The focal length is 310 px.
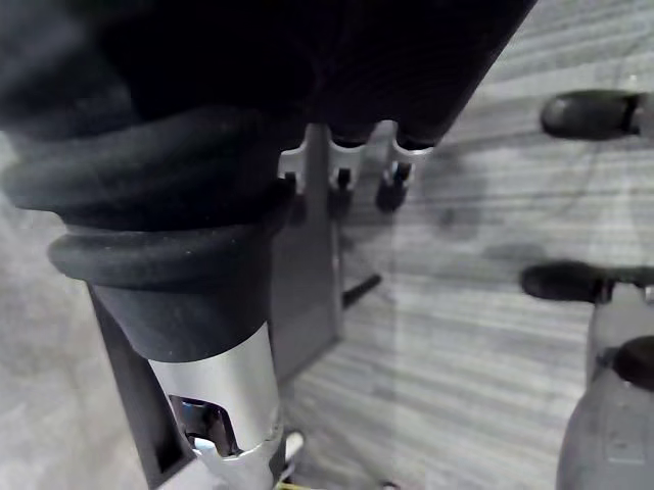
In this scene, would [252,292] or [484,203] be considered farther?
[484,203]

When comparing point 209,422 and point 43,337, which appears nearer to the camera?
point 209,422

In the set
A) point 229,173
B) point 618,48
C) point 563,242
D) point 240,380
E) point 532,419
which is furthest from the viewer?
point 532,419

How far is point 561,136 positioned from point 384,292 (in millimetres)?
461

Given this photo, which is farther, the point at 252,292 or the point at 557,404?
the point at 557,404

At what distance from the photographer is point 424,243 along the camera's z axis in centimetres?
68.4

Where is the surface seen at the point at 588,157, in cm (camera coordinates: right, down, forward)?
(42.3, -15.3, 48.3)

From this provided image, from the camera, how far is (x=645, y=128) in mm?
433

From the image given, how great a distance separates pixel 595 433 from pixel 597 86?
49.0cm

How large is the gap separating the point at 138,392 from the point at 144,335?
31.0cm

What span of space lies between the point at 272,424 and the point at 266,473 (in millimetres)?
17

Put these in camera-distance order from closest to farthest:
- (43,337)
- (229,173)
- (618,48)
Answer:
(229,173), (43,337), (618,48)

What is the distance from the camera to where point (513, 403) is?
2.137ft

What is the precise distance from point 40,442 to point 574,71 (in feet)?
2.603

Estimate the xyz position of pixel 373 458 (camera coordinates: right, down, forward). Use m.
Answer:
(0.166, 0.636, 0.954)

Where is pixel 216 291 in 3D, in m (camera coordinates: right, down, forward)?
(-0.022, 0.008, 0.064)

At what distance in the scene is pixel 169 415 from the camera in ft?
1.109

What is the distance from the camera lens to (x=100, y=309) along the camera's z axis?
0.922ft

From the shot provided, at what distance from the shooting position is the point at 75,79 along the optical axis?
1.55 inches

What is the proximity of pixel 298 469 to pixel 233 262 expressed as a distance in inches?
57.41

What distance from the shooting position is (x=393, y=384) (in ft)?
2.737

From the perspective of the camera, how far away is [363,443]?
3.169ft

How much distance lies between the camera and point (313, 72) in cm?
5.5
